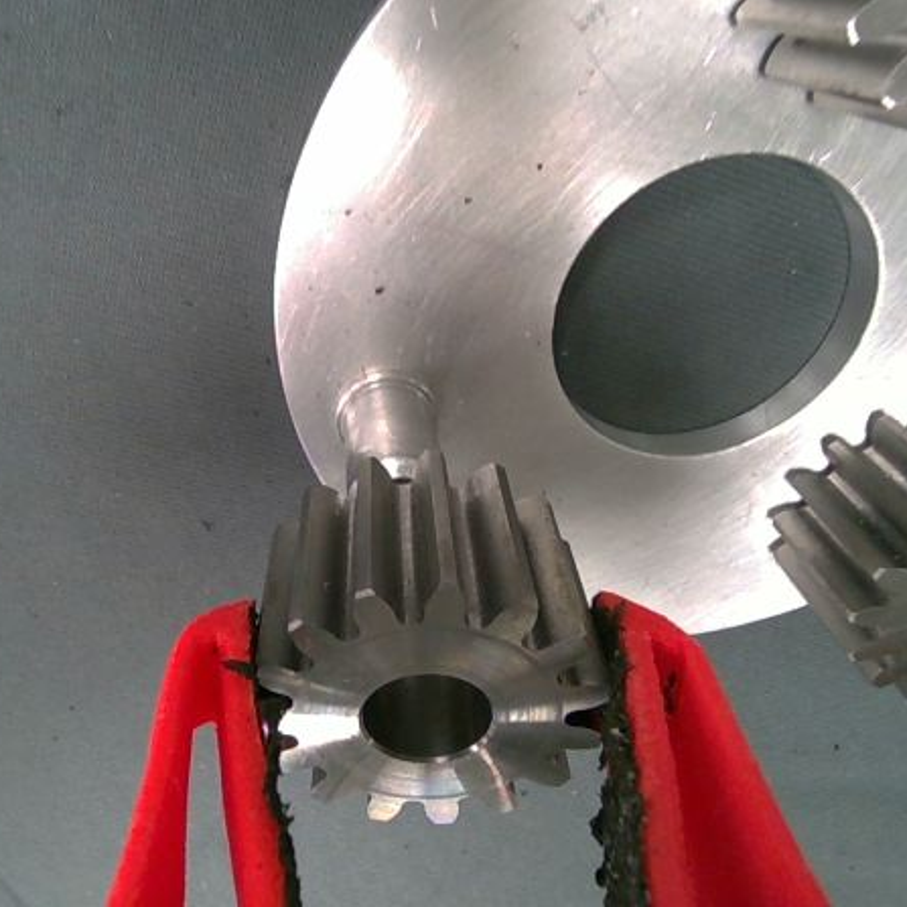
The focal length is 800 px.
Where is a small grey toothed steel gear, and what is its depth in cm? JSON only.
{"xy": [429, 644], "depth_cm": 8.2}
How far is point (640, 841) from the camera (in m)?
0.07
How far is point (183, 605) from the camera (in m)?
0.16
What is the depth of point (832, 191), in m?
0.12
